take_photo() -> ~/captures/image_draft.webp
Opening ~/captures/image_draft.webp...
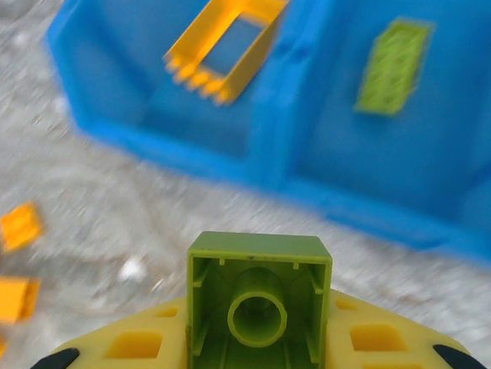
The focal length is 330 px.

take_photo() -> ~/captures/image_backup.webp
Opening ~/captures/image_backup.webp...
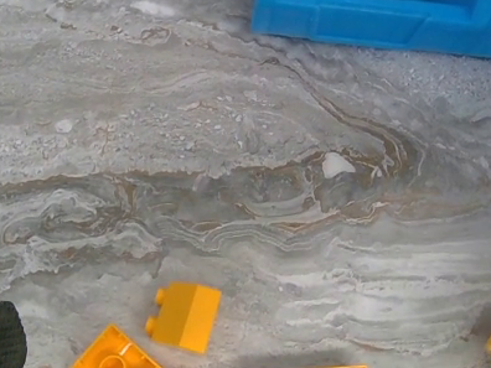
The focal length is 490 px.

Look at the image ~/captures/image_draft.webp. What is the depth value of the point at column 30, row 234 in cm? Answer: 28.3 cm.
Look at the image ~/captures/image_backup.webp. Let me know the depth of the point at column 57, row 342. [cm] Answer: 26.7 cm.
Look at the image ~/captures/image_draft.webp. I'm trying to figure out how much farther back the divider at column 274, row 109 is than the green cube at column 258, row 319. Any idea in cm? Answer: 9.2 cm.
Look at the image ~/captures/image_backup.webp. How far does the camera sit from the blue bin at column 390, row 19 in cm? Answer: 31.0 cm.
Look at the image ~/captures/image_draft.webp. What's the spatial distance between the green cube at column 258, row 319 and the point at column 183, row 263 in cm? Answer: 19.4 cm.
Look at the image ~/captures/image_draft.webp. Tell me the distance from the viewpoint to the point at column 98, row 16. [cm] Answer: 22.8 cm.
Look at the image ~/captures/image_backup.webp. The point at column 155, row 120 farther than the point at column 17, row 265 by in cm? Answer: 4.3 cm.
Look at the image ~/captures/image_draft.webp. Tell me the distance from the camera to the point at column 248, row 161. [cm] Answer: 20.5 cm.
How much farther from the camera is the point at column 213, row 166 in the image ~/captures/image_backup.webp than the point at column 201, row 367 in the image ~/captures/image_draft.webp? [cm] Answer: 23.9 cm.
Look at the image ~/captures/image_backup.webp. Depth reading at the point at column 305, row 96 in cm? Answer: 34.0 cm.
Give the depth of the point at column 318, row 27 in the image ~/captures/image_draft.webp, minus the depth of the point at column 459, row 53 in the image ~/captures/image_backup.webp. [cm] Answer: -16.1 cm.
